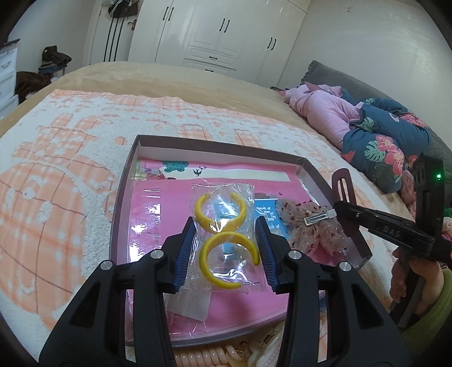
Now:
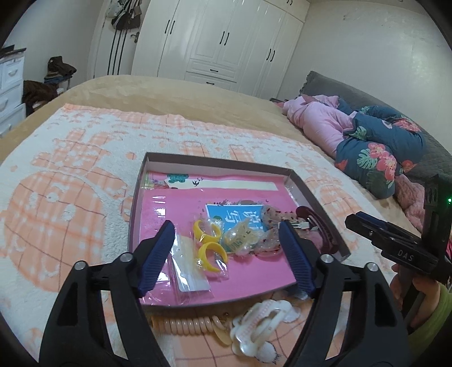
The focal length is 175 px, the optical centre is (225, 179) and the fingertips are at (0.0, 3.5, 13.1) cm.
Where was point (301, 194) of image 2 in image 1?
[316, 186]
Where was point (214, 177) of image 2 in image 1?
[219, 165]
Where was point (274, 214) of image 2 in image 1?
[295, 209]
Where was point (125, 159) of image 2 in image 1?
[113, 145]
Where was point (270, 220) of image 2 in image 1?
[292, 217]
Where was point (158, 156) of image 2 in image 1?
[151, 139]
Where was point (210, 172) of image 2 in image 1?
[213, 159]
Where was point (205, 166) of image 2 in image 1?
[208, 152]
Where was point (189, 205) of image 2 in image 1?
[190, 200]
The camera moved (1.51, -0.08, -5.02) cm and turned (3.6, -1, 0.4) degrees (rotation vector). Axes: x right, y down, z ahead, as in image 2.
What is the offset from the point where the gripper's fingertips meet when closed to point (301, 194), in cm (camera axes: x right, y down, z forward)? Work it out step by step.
Match in image 1: (316, 186)
Lens distortion: too large to triangulate
Depth ≈ 33.7 cm
Right of the camera ≈ 15.7 cm
Down from the camera ≈ 3.1 cm
Offset = (right, down, depth) - fingertips = (15.7, 3.1, 33.7) - (0.0, 3.5, 13.1) = (15.7, -0.4, 20.6) cm
Between the fingers? no
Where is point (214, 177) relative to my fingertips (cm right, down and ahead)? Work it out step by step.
Match in image 1: (219, 165)
Lens distortion: small
With the camera's turn undone = (219, 165) rotated by (-3.6, 1, -0.4) degrees = (222, 176)
Parallax in x = 222 - 214 = 8 px, too small to triangulate
Depth ≈ 32.0 cm
Right of the camera = (x - centre x) * depth / focal length = (214 - 225) * 32.0 / 175 = -2.0 cm
Down from the camera = (y - centre y) * depth / focal length = (177 - 179) * 32.0 / 175 = -0.4 cm
Offset = (right, down, depth) - fingertips = (-2.0, -0.4, 32.0) - (0.0, 3.5, 13.1) = (-2.0, -3.9, 18.9) cm
Between the fingers? no
